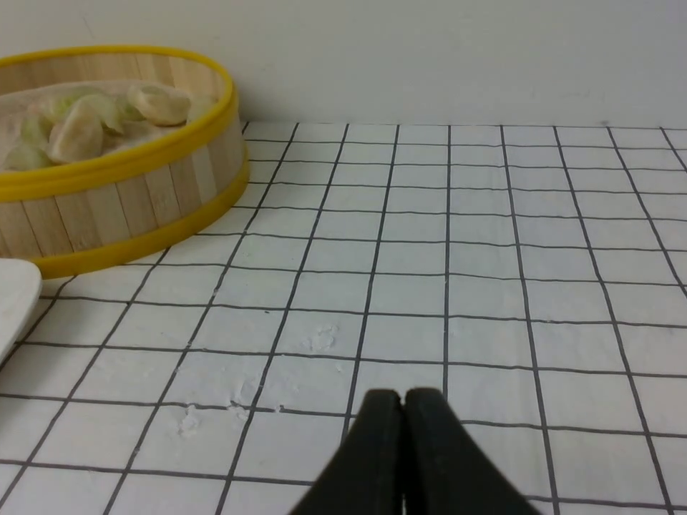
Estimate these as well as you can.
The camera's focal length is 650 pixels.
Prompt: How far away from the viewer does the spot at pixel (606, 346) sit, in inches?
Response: 13.2 inches

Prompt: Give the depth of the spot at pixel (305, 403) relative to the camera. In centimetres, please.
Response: 31.3 centimetres

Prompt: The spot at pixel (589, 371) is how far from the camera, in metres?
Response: 0.320 metres

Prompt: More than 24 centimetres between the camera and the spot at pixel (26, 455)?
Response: Yep

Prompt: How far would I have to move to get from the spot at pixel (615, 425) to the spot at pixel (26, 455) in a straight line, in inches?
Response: 10.5 inches

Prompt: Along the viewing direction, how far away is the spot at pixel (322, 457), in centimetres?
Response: 28.6 centimetres

